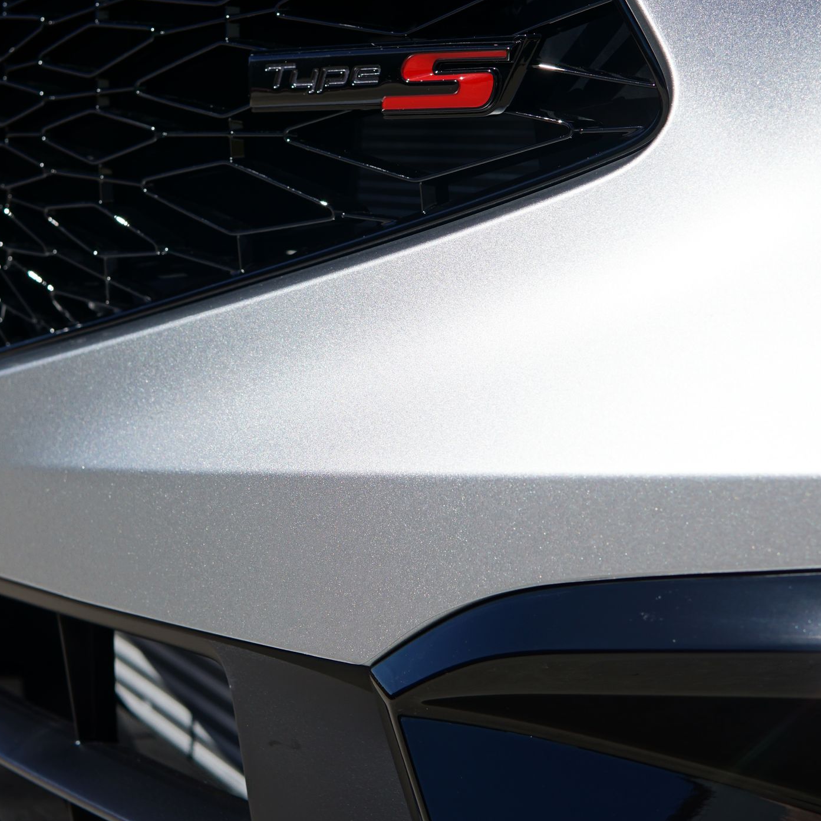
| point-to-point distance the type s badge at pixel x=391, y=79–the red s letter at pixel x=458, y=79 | 0.029 meters |
